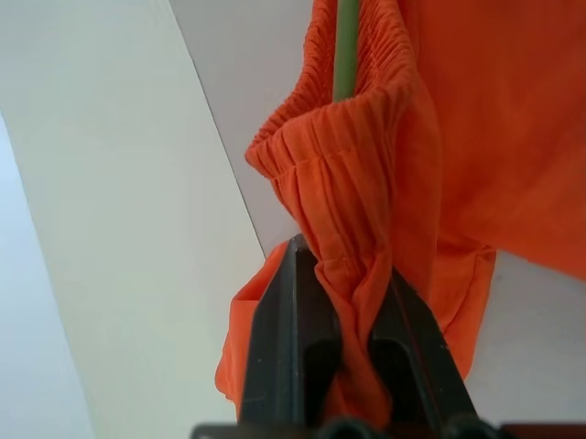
* **the spot at (166,370) to the spot at (370,69) dist (centimeters):** 43
* **the spot at (370,69) depth (from camera) (centimeters):** 9
* **farthest of the spot at (55,285) and the spot at (285,168):** spot at (55,285)
